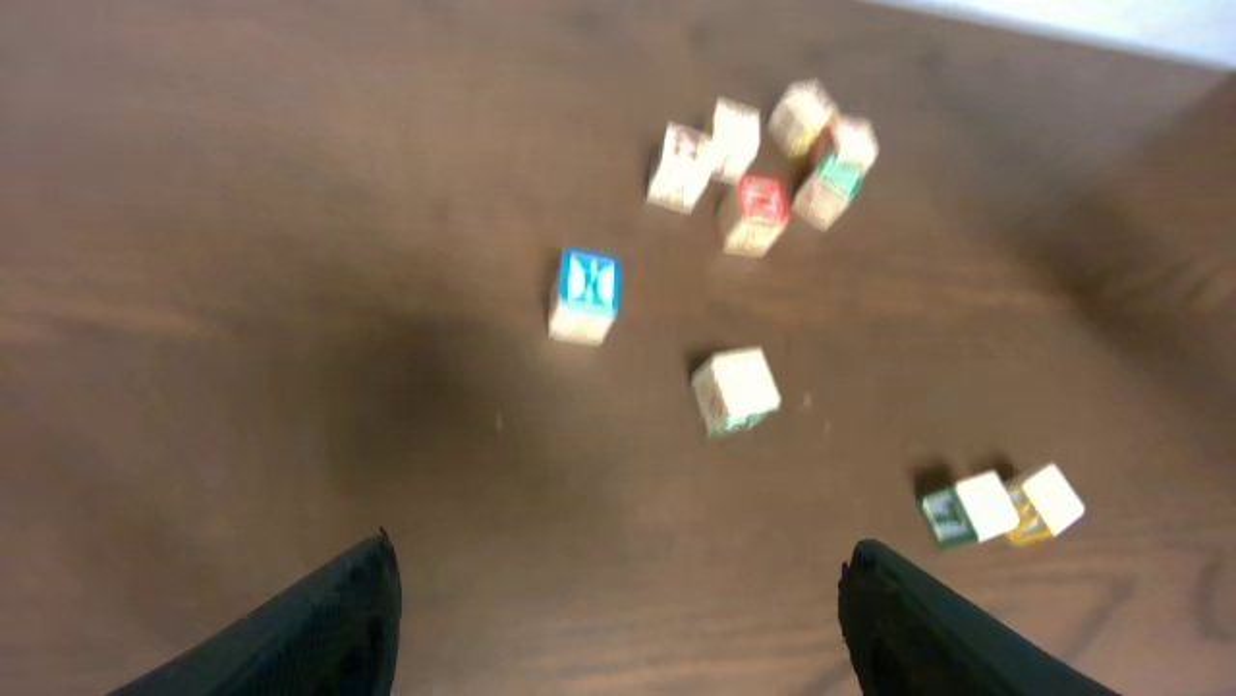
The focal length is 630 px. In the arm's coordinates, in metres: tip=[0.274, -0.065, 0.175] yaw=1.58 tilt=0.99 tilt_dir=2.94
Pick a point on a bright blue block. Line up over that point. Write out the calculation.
Bright blue block: pixel (589, 273)
Spot straight below the gripper: (475, 643)
Error right in the image ≈ 0.033 m
Error up in the image ≈ 0.166 m
Image right, in the arm's axes = (cos(yaw), sin(yaw)) = (cos(1.58), sin(1.58)) = (-0.009, 1.000)
Image up, in the arm's axes = (-sin(yaw), cos(yaw)) = (-1.000, -0.009)
Move = error right * image right + error up * image up = 0.033 * (-0.009, 1.000) + 0.166 * (-1.000, -0.009) = (-0.166, 0.032) m
New position = tip + move = (0.274, -0.065) + (-0.166, 0.032) = (0.108, -0.033) m
Length of the move = sqrt((-0.166)^2 + 0.032^2) = 0.169 m
Lined up before the move (within 0.02 m)? 0.169 >= 0.02, so no
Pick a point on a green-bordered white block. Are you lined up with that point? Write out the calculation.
Green-bordered white block: pixel (968, 511)
Spot straight below the gripper: (475, 643)
Error right in the image ≈ 0.235 m
Error up in the image ≈ 0.065 m
Image right, in the arm's axes = (cos(yaw), sin(yaw)) = (cos(1.58), sin(1.58)) = (-0.009, 1.000)
Image up, in the arm's axes = (-sin(yaw), cos(yaw)) = (-1.000, -0.009)
Move = error right * image right + error up * image up = 0.235 * (-0.009, 1.000) + 0.065 * (-1.000, -0.009) = (-0.067, 0.234) m
New position = tip + move = (0.274, -0.065) + (-0.067, 0.234) = (0.207, 0.169) m
Length of the move = sqrt((-0.067)^2 + 0.234^2) = 0.243 m
Lined up (within 0.02 m)? 0.243 >= 0.02, so no
